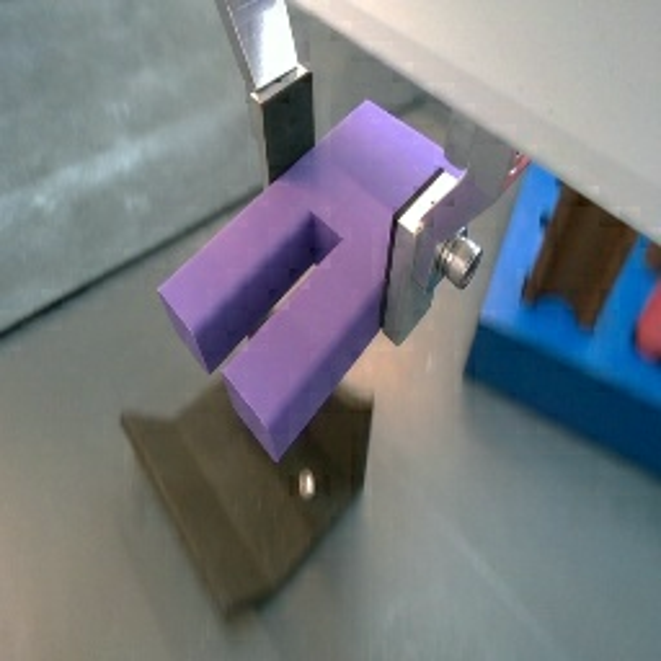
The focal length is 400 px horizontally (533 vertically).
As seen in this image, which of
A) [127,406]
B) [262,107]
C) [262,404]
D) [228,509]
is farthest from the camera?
[127,406]

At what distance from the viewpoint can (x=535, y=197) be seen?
1.203ft

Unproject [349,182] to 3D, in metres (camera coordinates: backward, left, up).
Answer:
(-0.152, -0.010, 0.042)

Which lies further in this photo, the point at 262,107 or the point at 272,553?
the point at 272,553

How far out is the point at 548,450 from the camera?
285mm

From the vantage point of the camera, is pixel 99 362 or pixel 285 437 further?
pixel 99 362

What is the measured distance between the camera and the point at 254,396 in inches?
4.52

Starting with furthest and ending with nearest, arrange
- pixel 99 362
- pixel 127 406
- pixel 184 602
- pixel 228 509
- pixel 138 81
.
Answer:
pixel 138 81, pixel 99 362, pixel 127 406, pixel 228 509, pixel 184 602

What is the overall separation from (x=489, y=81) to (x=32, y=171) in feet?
1.339

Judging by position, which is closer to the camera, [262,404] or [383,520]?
[262,404]

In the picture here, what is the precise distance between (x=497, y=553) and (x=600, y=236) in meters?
0.165

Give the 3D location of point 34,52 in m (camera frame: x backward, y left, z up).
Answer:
(-0.359, 0.259, 0.187)

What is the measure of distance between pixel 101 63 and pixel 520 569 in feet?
1.544

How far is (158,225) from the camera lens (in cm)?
39.7

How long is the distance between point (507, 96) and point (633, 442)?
28.4 centimetres

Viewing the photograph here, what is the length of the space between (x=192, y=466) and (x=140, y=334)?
0.123 metres

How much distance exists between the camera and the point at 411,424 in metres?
0.296

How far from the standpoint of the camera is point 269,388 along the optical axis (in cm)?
11.6

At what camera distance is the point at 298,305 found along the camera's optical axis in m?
0.129

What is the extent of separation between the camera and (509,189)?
466mm

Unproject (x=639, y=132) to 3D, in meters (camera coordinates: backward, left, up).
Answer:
(-0.055, -0.044, 0.020)

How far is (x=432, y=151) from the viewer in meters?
0.157

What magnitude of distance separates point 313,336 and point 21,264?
34.0 centimetres
